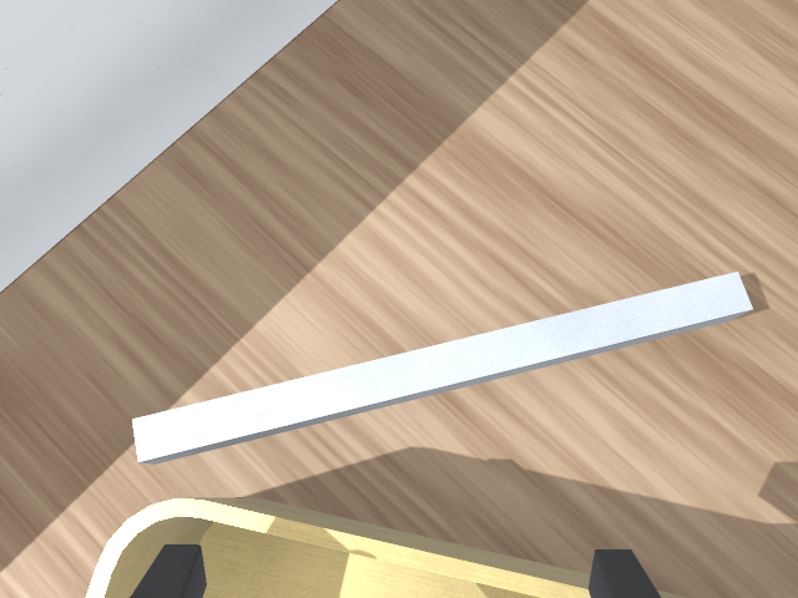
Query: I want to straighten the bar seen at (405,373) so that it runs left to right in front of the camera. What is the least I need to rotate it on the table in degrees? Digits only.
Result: 14
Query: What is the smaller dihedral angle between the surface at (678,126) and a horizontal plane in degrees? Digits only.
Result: 0
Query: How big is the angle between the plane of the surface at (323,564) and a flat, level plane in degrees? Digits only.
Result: 0
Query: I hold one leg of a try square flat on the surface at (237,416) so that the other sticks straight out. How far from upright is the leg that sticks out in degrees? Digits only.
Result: 0
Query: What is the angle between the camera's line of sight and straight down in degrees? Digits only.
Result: 16
